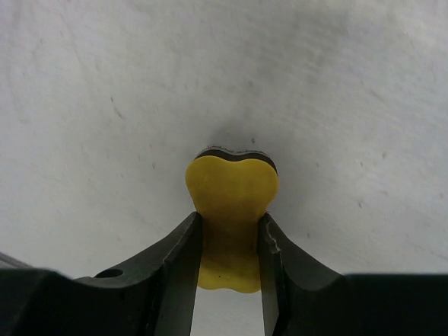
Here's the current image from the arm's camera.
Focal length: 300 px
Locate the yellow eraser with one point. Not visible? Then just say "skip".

230,200

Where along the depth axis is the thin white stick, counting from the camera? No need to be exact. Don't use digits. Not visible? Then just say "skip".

skip

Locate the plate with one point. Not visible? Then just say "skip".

skip

